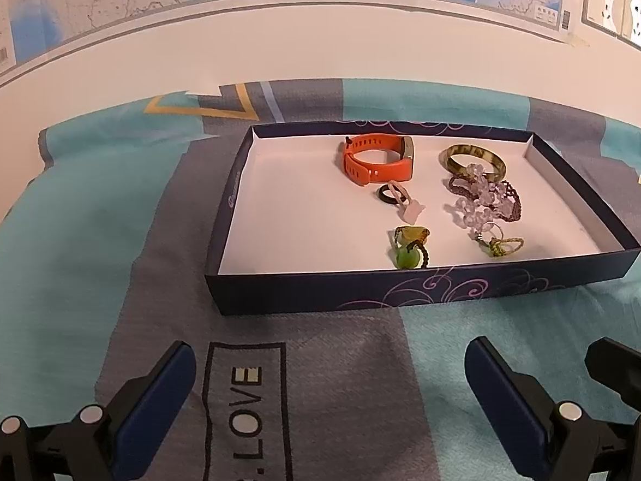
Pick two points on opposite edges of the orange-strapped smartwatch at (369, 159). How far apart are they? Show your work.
Real size ≈ 5.6 cm
Edges: (342, 159), (413, 159)
Size in pixels = 413 − 342 = 71 px
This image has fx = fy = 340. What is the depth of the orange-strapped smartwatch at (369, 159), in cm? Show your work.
Depth = focal length × real size ÷ size in pixels = 340 × 5.6 ÷ 71 = 26.8 cm
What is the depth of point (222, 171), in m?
0.280
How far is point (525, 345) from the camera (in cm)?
15.8
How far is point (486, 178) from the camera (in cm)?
26.4
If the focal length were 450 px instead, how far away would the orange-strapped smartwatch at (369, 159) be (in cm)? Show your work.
Depth = focal length × real size ÷ size in pixels = 450 × 5.6 ÷ 71 = 35.5 cm
